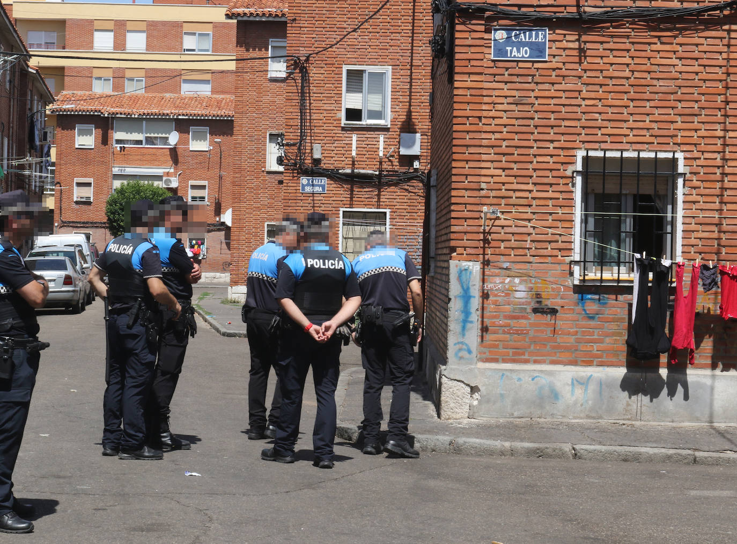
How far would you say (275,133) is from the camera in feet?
82.8

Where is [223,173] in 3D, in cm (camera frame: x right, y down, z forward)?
(-860, -582, 4906)

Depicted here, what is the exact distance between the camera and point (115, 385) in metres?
6.78

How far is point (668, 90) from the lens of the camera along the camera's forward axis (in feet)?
27.7

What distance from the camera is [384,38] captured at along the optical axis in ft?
62.8

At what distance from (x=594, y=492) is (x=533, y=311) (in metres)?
2.61

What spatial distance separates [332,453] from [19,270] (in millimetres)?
2969

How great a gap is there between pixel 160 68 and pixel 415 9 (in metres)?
41.5

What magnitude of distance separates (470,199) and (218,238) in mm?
40422

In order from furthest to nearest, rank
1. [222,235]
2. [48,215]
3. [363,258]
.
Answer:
1. [222,235]
2. [363,258]
3. [48,215]

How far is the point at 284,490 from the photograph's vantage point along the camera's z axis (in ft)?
19.3

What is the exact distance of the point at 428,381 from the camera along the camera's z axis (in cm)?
1063

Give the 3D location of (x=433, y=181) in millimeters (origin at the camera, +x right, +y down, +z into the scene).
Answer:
(890, -1248, 11398)

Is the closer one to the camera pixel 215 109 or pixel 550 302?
pixel 550 302

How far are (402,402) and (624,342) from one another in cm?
259

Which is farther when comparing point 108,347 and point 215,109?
point 215,109

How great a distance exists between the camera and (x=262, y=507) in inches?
213

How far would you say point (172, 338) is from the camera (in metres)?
7.06

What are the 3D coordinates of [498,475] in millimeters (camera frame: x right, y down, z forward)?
(1045, 1645, 6684)

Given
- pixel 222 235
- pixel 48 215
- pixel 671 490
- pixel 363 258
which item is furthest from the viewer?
pixel 222 235

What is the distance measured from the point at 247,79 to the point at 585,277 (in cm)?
1906

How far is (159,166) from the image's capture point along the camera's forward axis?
49.2 meters

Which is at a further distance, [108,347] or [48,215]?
[108,347]
